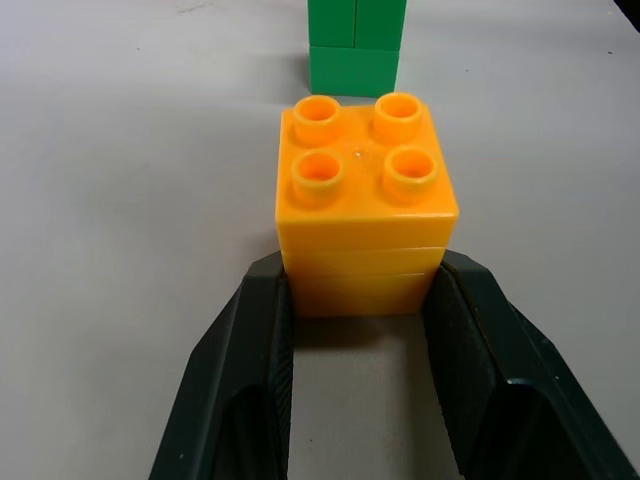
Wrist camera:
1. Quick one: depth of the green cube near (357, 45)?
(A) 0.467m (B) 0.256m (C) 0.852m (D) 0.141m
D
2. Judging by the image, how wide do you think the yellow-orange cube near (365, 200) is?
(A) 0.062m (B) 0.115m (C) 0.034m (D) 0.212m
C
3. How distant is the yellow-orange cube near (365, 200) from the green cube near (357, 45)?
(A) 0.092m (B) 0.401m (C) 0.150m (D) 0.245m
A
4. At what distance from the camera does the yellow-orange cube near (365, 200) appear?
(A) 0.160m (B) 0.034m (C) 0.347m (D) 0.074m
D
